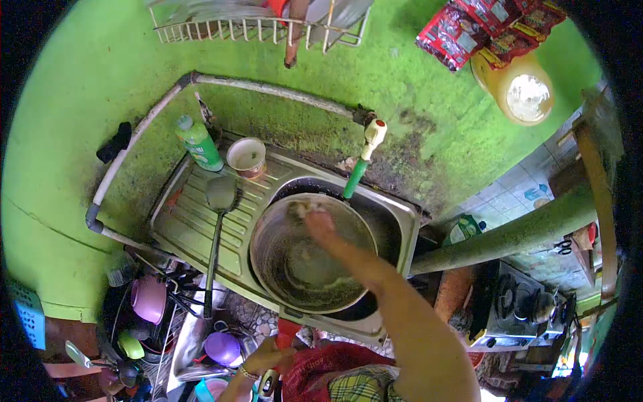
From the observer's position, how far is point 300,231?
2.045 ft

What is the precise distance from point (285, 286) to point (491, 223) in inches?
28.84

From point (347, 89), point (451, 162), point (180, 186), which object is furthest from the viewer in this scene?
point (180, 186)

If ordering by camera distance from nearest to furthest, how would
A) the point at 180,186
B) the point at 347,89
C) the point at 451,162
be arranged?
1. the point at 347,89
2. the point at 451,162
3. the point at 180,186

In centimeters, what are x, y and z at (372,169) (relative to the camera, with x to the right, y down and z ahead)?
(14.2, -9.6, 50.1)

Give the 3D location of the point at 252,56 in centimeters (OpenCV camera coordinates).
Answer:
(-13.1, -31.1, 32.5)

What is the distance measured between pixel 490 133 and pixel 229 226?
628 millimetres

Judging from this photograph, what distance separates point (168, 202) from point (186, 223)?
0.343 ft

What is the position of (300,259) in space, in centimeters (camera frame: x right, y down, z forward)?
(-4.5, 15.4, 58.5)

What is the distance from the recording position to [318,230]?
55.2 cm

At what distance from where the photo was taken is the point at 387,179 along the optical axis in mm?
523

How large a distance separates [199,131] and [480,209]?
873 millimetres

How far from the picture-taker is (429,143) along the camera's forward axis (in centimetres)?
35.5

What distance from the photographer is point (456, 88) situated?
8.96 inches

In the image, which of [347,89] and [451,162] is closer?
[347,89]

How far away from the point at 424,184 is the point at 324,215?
0.279 metres

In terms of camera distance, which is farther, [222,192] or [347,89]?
[222,192]

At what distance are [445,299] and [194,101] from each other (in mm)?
1145

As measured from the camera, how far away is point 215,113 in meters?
0.541

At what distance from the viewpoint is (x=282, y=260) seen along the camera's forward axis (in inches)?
21.90

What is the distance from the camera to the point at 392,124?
359mm

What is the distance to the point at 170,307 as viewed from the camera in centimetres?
39.9
